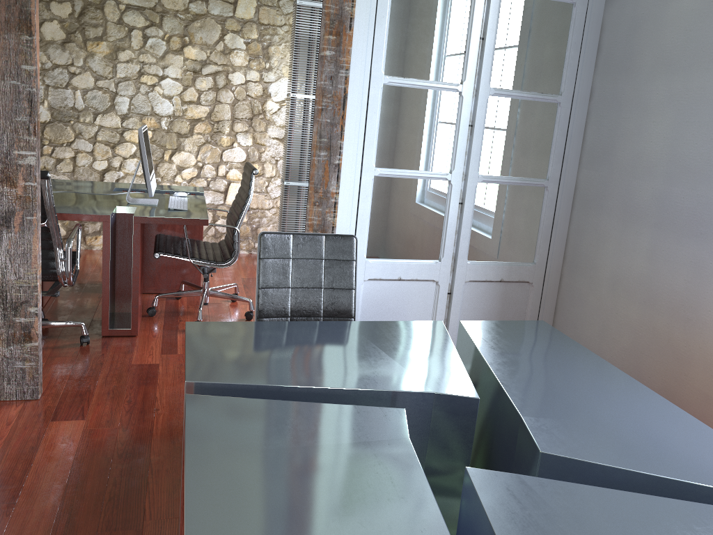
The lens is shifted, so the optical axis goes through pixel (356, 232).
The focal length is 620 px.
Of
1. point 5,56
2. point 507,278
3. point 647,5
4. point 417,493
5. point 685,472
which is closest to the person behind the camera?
point 417,493

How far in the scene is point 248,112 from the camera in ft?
18.5

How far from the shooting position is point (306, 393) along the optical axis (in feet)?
5.84

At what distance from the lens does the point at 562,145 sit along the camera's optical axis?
10.5 ft

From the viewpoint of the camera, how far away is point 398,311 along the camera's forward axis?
3.16m

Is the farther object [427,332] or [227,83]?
[227,83]

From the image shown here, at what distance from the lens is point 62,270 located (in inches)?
125

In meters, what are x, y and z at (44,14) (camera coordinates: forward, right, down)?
(5.03, -2.55, -1.78)

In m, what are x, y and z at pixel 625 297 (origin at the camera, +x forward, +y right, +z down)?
(2.87, 1.25, 0.30)

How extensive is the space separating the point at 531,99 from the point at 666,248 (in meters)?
0.97

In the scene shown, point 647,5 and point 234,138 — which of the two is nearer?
point 647,5

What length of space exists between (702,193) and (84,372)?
300 cm

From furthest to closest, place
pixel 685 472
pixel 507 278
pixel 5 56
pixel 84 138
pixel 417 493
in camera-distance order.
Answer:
pixel 84 138 → pixel 507 278 → pixel 5 56 → pixel 685 472 → pixel 417 493

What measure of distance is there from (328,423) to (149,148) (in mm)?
2973

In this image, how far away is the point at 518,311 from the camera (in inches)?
132

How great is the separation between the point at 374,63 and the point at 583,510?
6.86 feet

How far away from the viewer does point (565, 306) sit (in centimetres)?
331

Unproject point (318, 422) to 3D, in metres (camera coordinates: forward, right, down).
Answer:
(1.58, -0.10, 0.49)

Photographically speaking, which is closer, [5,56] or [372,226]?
[5,56]

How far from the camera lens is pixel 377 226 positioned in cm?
303

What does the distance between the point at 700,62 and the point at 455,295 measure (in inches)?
59.8

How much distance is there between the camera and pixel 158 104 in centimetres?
541

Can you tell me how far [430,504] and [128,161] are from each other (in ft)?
15.8
